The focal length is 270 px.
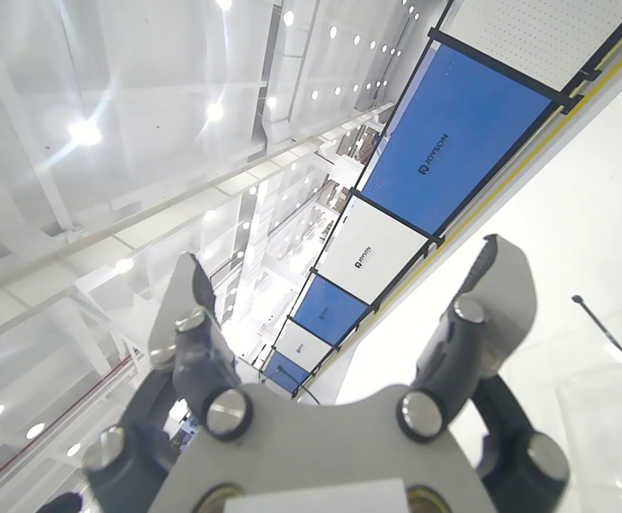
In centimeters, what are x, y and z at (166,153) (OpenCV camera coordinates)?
(-315.7, -235.1, 577.8)

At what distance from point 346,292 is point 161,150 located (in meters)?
5.23

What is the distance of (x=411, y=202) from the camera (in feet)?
7.79

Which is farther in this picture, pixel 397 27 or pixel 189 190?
pixel 397 27

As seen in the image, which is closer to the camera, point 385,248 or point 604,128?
point 604,128

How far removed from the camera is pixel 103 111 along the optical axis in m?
4.55

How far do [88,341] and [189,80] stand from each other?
620.8 centimetres

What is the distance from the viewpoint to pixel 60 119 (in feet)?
13.84

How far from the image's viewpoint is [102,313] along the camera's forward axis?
5340mm

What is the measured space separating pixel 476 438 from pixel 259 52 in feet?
25.87

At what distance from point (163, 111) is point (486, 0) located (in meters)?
5.76

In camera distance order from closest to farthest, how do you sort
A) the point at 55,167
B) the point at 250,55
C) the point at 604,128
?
the point at 604,128 < the point at 55,167 < the point at 250,55

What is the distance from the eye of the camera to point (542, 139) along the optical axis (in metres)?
1.61

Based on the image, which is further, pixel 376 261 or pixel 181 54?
pixel 181 54

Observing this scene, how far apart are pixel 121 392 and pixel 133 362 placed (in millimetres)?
1071

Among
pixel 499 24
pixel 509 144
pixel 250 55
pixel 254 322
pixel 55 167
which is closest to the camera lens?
pixel 499 24

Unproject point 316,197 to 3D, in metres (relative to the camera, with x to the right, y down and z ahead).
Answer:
(0.335, -2.258, 9.276)

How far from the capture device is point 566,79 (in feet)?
4.87

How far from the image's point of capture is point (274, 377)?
16.354 feet

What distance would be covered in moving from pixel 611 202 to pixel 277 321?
28.515 feet

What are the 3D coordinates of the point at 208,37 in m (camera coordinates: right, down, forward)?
(-2.040, -4.498, 5.027)

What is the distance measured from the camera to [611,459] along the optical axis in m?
0.15

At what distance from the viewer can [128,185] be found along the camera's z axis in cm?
560.2
